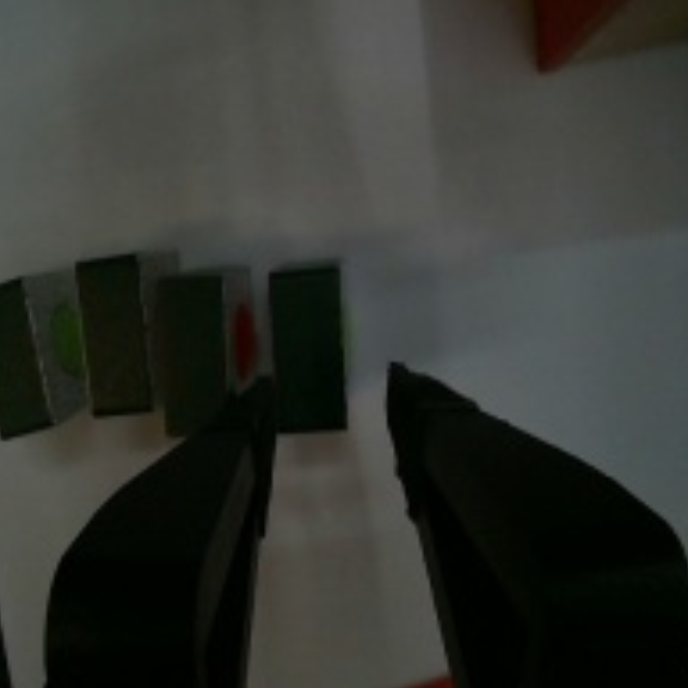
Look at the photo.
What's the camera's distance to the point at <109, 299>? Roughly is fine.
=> 0.16 meters
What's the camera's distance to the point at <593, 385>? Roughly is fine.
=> 0.20 meters
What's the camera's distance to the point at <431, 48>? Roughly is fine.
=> 0.19 meters
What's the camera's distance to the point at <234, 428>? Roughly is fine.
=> 0.11 meters
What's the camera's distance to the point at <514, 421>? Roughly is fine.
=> 0.20 meters
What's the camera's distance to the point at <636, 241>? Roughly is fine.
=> 0.19 meters
